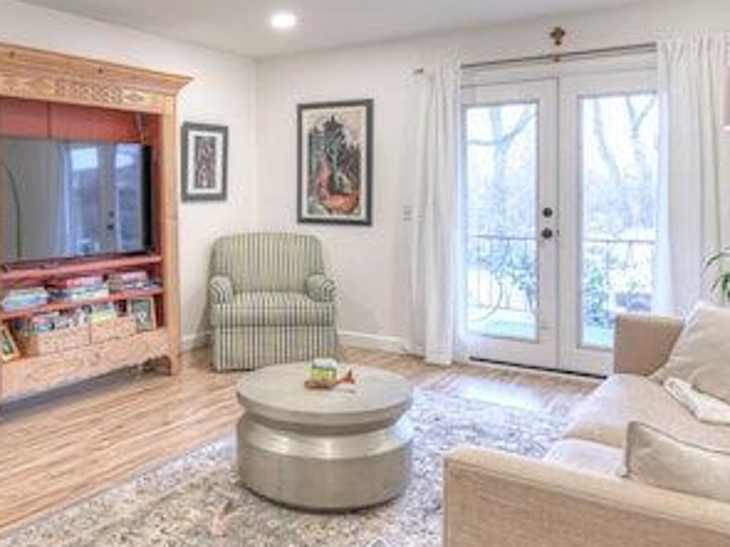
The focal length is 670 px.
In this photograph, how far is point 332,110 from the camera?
18.1ft

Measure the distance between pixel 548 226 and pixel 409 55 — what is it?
5.43ft

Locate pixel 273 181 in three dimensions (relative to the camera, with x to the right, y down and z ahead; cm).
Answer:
(-84, -83, 588)

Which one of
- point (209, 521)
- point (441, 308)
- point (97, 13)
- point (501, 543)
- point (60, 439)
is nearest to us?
point (501, 543)

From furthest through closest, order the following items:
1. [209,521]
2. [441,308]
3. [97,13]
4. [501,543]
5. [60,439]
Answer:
[441,308] > [97,13] > [60,439] > [209,521] > [501,543]

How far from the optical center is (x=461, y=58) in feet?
16.5

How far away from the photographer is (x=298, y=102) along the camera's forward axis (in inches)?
223

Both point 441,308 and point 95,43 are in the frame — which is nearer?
point 95,43

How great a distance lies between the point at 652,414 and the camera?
2.76 metres

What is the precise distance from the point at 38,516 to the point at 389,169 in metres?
3.63

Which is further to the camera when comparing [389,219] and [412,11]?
[389,219]

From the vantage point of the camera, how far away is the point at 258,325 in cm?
487

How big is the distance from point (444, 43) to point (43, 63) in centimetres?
293

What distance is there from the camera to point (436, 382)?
15.6 feet

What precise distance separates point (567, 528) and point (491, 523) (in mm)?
147

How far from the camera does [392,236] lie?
550 cm

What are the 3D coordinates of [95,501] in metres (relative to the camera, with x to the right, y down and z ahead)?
(-1.13, 0.93, 2.77)

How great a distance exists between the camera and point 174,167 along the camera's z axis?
455 cm

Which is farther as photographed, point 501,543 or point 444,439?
point 444,439

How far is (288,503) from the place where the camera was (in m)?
2.84

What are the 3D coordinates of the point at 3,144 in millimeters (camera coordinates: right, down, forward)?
(-2087, -740, 3564)

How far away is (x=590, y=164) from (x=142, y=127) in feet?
10.1

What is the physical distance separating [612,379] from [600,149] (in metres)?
2.03
